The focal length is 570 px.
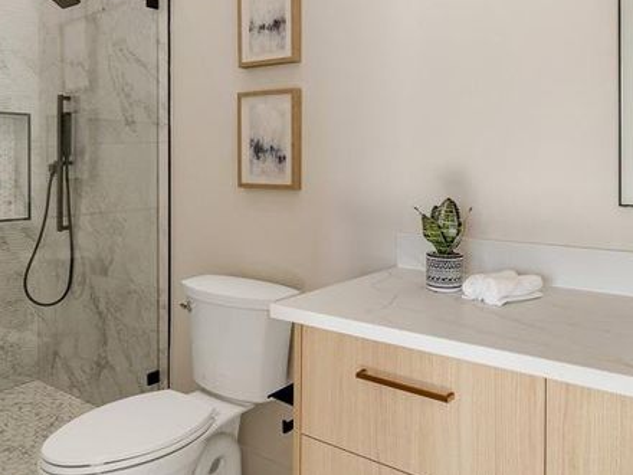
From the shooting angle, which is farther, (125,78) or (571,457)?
(125,78)

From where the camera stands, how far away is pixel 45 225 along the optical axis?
2353 millimetres

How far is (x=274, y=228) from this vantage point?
6.59 ft

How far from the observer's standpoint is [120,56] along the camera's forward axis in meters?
2.34

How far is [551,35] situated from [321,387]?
3.31ft

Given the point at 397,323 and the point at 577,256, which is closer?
the point at 397,323

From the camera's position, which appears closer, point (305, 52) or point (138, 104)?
point (305, 52)

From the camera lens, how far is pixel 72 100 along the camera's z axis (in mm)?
2321

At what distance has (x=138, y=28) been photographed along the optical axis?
233 centimetres

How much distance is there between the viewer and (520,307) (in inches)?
48.5

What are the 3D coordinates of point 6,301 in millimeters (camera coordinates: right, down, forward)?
(-1170, 226, 2307)

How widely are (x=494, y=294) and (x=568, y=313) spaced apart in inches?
6.2

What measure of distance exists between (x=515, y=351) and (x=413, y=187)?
766mm

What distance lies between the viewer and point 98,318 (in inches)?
98.9

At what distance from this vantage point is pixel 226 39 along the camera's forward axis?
2063 millimetres

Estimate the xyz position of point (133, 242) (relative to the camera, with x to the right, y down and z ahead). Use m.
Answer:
(-0.76, 0.01, 2.45)

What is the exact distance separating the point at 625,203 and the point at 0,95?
2138mm

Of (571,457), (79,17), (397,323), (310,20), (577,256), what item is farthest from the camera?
(79,17)

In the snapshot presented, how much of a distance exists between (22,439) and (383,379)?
172 cm

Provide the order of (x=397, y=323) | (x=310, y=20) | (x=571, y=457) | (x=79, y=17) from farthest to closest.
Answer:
(x=79, y=17) > (x=310, y=20) > (x=397, y=323) > (x=571, y=457)

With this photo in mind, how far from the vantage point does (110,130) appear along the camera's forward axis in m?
2.38

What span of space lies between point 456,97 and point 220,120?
97 cm

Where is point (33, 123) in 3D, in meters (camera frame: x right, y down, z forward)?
(-1.08, -0.45, 2.24)
